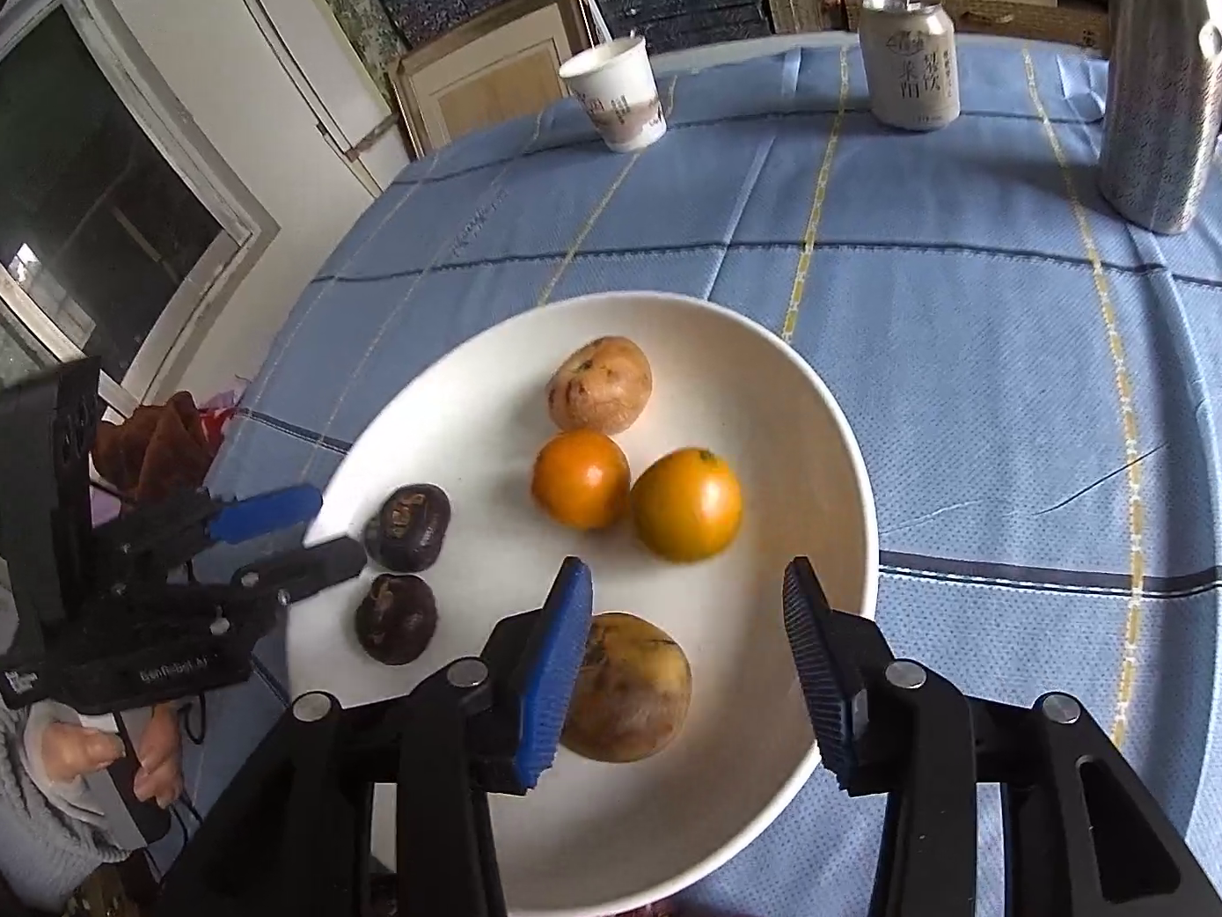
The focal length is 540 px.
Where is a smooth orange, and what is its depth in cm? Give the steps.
Location: (687, 506)
Edge pixels: (670, 453), (705, 560)
Size in the image = √((705 - 670)² + (560 - 453)²) = 113 px
Physical size ≈ 3.7 cm
Depth = focal length × physical size / size in the image = 540 × 3.7 / 113 = 17.7 cm
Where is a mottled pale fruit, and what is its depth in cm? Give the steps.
Location: (599, 385)
Edge pixels: (549, 380), (653, 389)
Size in the image = √((653 - 549)² + (389 - 380)²) = 104 px
Physical size ≈ 4.3 cm
Depth = focal length × physical size / size in the image = 540 × 4.3 / 104 = 22.3 cm
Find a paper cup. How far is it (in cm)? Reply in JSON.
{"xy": [617, 95], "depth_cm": 35.1}
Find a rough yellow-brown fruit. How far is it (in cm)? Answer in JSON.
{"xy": [630, 686], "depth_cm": 13.2}
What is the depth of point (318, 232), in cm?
112.1
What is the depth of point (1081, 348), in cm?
19.1
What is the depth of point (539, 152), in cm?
45.8
